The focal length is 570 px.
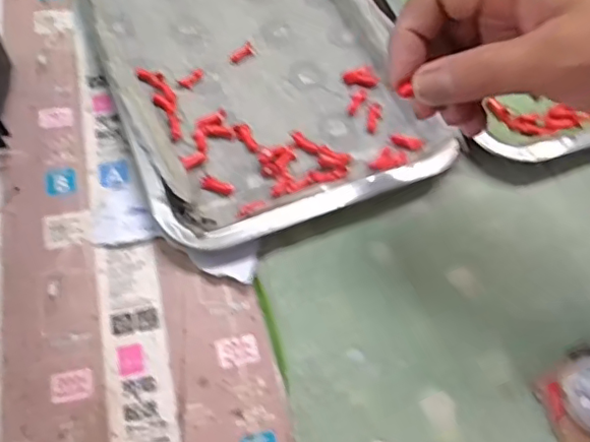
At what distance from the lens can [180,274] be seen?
35.7 centimetres

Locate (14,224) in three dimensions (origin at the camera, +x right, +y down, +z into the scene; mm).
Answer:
(-184, 2, 359)

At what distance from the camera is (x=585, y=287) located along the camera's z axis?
379mm

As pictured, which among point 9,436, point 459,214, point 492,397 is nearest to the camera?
point 9,436

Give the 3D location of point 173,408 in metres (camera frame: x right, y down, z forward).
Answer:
(-0.069, 0.103, 0.323)

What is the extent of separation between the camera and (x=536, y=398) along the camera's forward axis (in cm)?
34.4

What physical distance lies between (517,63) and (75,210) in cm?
27.4

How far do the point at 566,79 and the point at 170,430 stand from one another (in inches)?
10.21

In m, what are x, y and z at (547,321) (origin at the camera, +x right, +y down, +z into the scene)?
(0.147, 0.058, 0.367)

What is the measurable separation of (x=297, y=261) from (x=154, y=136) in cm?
12.7

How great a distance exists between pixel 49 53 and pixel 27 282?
0.19m

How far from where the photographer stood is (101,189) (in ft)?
1.24

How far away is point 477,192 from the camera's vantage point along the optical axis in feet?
1.32

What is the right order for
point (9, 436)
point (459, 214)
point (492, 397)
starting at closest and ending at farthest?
point (9, 436) < point (492, 397) < point (459, 214)

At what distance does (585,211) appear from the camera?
0.40 metres

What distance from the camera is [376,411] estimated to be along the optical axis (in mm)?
336

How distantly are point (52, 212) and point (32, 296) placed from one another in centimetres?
5.7

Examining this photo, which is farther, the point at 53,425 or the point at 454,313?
the point at 454,313

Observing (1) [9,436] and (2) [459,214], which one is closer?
(1) [9,436]

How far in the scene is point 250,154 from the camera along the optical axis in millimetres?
396

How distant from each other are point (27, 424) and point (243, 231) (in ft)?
0.54

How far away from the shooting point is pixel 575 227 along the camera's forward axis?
0.40 metres

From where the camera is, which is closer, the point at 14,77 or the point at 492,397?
the point at 492,397
